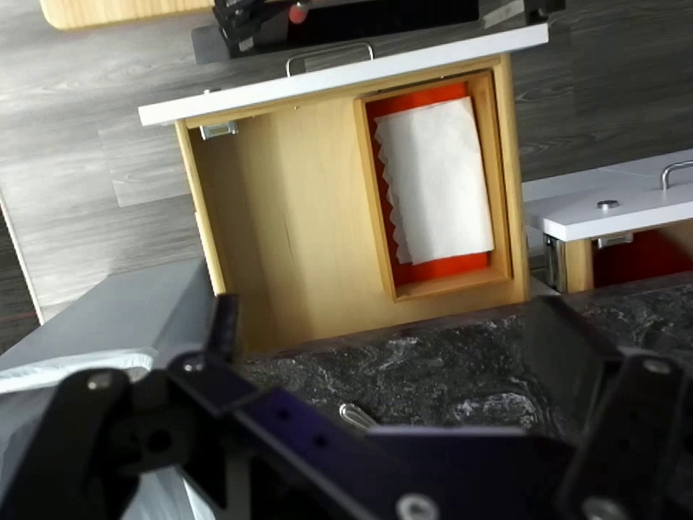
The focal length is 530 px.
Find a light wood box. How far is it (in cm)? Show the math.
Position in the image: (281, 179)
Edges: (202, 239), (520, 176)
Apparent span = sqrt((520 - 202)^2 + (239 - 176)^2) = 324 px
Actual span ≈ 38.6 cm
Distance = focal length * actual span / apparent span = 530 * 38.6 / 324 = 63.1 cm
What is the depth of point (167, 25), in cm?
131.6
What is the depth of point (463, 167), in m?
0.669
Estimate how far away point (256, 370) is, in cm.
59.4
